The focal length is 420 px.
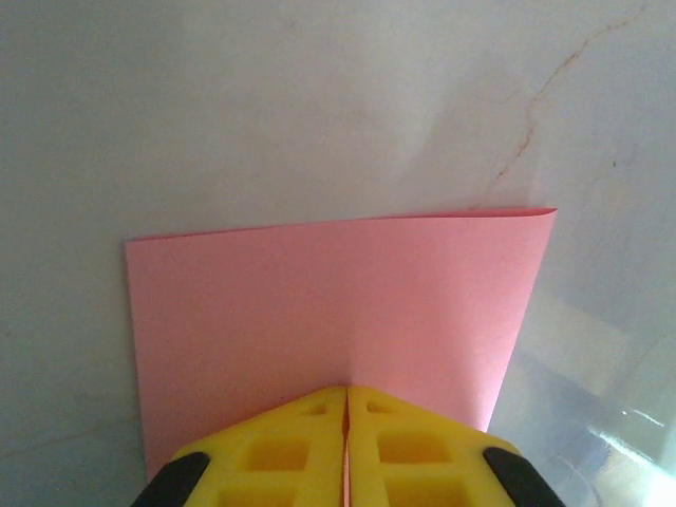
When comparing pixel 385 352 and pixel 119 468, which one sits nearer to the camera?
pixel 119 468

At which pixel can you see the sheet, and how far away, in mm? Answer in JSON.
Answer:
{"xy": [327, 312], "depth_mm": 81}

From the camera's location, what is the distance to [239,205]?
64mm

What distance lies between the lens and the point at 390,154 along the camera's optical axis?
75 mm

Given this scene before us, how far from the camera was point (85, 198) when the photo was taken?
0.053 metres

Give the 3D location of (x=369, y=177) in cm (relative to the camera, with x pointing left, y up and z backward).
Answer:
(-0.5, 1.3, -7.5)

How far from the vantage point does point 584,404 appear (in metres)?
0.177

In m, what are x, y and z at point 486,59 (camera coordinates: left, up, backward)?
(-0.028, 0.037, -0.079)

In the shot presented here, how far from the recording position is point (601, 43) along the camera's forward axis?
9.5cm

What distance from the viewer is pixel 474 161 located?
0.286ft

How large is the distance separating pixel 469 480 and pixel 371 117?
57 millimetres

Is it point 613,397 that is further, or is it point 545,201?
point 613,397

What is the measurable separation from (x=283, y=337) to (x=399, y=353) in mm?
33

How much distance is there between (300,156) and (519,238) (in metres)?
0.066

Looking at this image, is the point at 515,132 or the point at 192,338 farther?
the point at 515,132

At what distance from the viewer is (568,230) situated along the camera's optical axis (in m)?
0.118

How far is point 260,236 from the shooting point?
0.222 feet

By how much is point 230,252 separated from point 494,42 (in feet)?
0.206
